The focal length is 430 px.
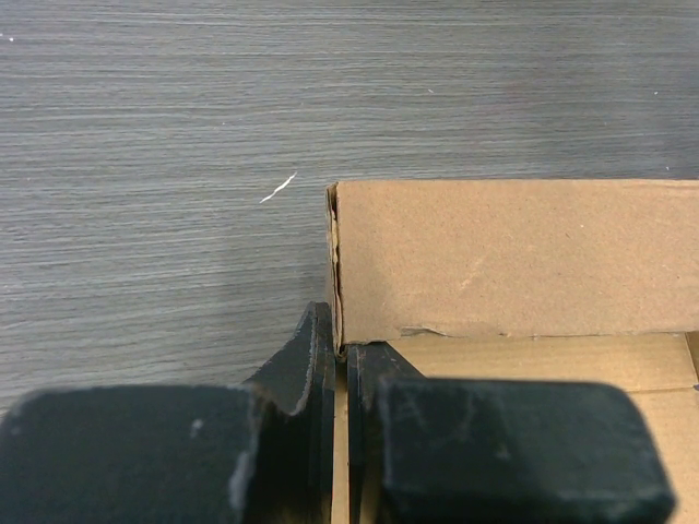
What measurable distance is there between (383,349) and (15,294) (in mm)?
184

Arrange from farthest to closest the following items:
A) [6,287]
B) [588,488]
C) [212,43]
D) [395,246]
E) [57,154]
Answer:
[212,43] → [57,154] → [6,287] → [395,246] → [588,488]

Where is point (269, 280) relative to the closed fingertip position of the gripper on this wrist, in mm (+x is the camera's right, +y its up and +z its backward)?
(-36, 11, -59)

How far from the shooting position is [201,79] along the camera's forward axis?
242 mm

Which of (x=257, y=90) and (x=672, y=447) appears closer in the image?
(x=672, y=447)

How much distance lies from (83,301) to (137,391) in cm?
19.3

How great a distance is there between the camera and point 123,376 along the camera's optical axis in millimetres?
187

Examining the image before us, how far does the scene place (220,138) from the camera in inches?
9.11

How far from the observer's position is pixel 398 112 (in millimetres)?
250

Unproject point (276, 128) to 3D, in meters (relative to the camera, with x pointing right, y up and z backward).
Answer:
(-0.041, 0.075, -0.237)

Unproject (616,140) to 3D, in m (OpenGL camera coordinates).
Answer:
(0.165, 0.077, -0.263)

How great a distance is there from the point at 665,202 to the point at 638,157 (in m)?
0.162

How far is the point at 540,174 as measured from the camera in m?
0.247

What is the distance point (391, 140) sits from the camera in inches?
9.59

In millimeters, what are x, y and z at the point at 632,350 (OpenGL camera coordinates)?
(138, -42, -207)

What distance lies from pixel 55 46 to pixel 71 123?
0.054m

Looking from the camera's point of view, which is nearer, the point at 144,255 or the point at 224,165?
the point at 144,255

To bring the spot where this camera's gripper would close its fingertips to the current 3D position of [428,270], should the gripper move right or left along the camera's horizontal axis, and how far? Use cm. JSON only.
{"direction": "right", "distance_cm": 2.4}

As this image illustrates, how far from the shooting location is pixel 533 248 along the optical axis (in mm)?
118

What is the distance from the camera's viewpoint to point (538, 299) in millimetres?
112

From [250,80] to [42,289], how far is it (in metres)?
0.153

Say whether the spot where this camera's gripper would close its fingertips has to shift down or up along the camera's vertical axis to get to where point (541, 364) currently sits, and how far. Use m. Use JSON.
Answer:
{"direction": "down", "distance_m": 0.028}

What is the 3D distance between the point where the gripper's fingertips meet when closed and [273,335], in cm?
6.2

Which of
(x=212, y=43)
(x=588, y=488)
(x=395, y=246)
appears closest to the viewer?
(x=588, y=488)

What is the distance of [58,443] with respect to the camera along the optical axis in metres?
0.031

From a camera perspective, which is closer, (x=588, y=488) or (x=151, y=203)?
(x=588, y=488)

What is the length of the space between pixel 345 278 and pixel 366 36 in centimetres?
21.5
